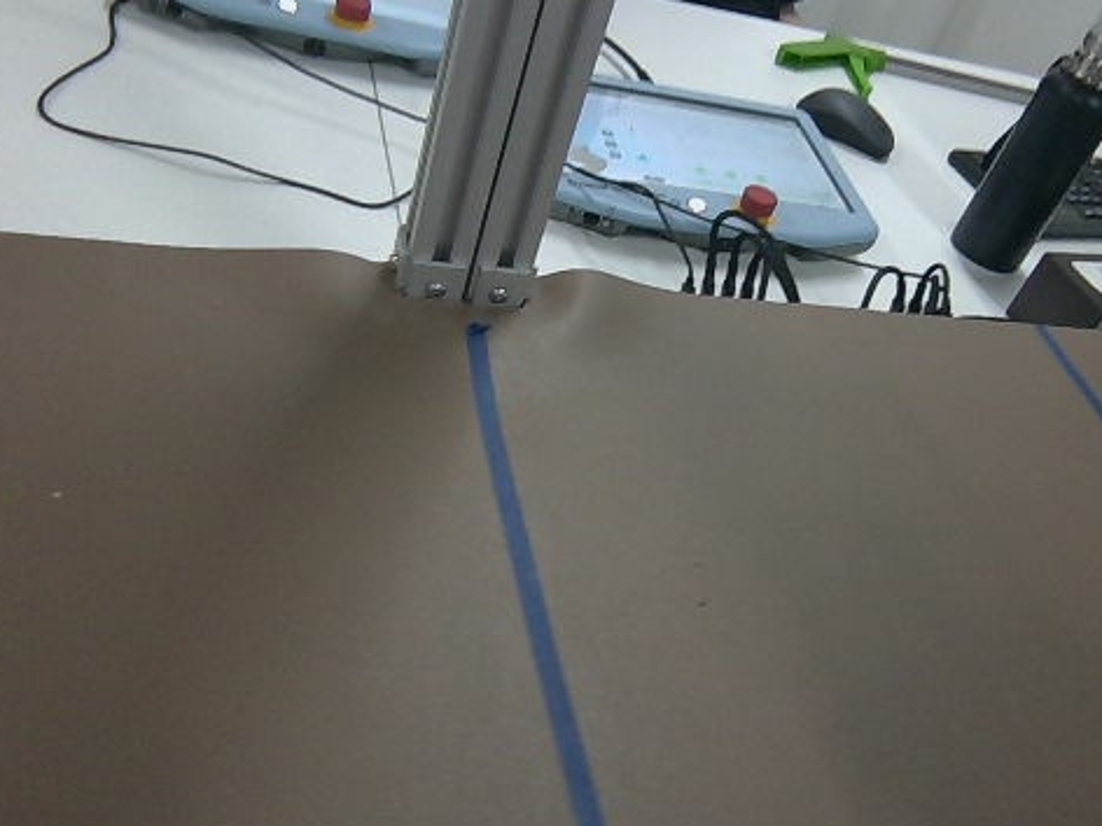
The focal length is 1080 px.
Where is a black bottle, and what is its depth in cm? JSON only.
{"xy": [1072, 110], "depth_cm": 91.2}
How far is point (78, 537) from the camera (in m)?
0.389
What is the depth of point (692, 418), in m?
0.547
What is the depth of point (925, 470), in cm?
58.0
